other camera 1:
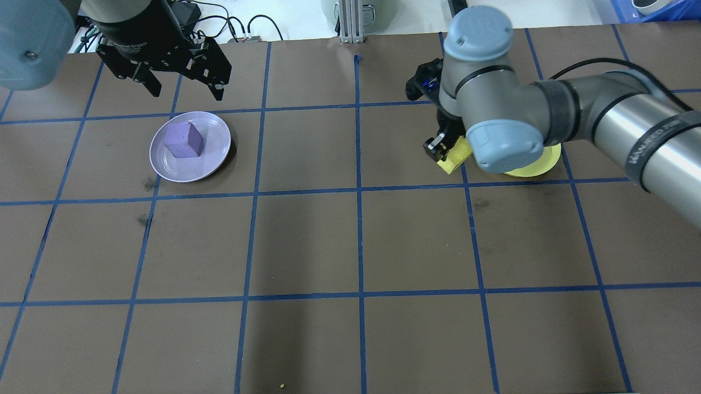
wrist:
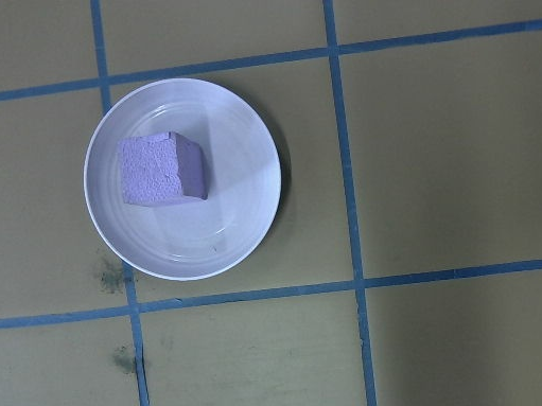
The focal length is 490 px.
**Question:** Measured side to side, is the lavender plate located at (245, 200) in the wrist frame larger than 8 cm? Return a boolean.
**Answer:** true

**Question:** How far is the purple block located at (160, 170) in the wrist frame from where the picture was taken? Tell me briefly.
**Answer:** 44.5 cm.

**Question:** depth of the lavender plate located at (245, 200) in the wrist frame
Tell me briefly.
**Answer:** Estimated at 50.3 cm.

